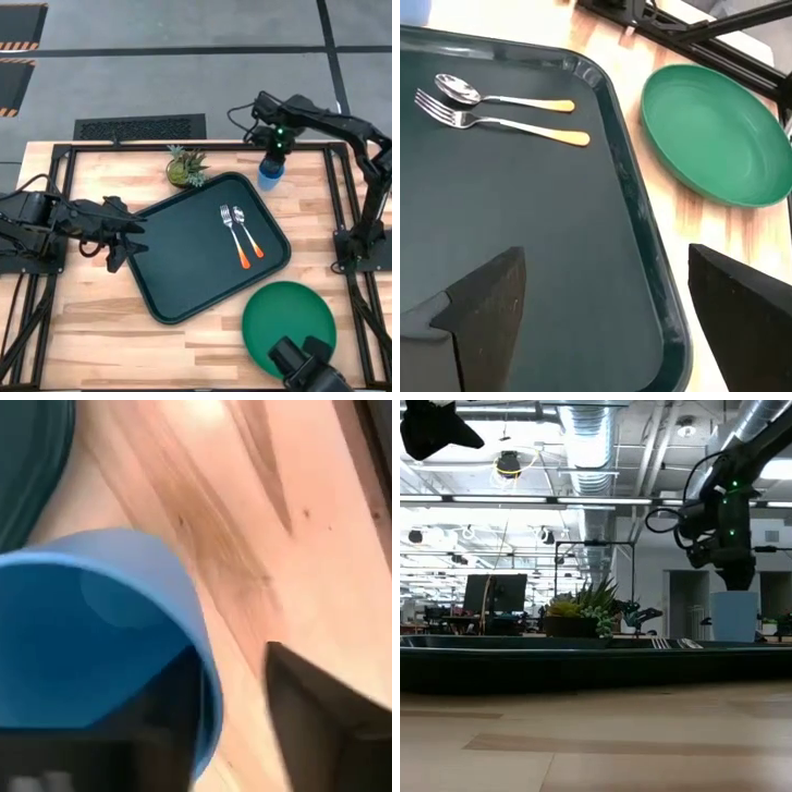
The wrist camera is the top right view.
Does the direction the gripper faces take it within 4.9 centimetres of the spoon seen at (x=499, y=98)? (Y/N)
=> N
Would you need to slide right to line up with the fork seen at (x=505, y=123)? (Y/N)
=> N
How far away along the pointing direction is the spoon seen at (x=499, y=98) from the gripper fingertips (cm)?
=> 36.1 centimetres forward.
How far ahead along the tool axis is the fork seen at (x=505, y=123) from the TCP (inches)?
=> About 13.0 inches.
